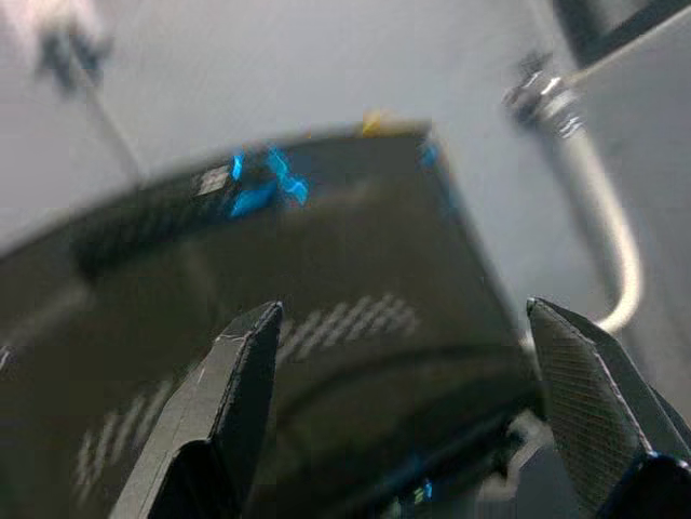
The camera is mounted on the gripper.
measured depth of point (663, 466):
2.5 in
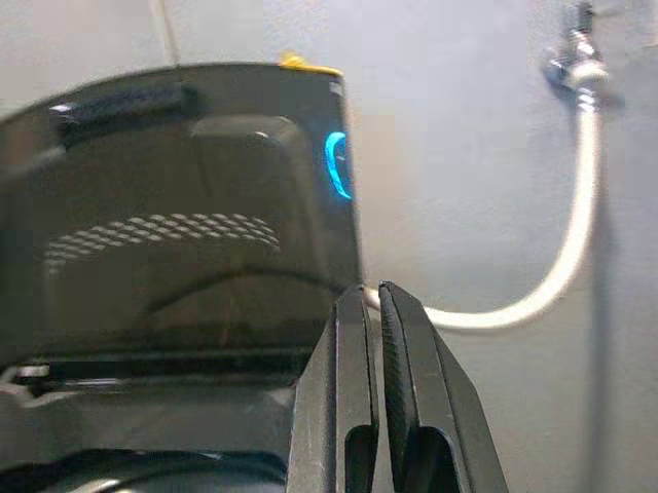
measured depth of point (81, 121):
16.5 in
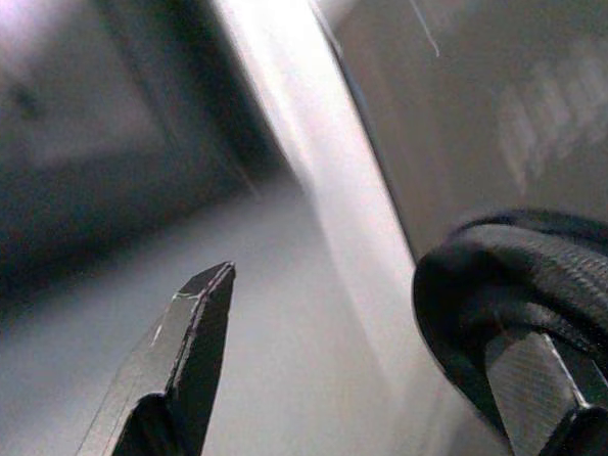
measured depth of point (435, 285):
4.4 in
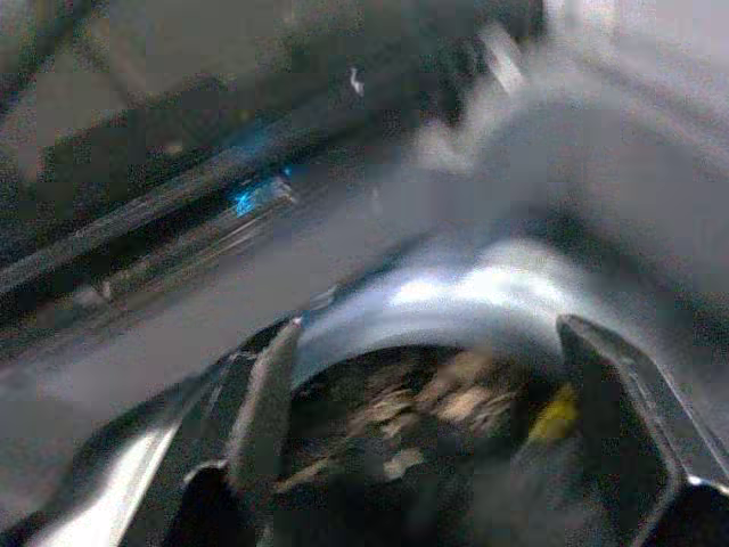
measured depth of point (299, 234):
9.8 in
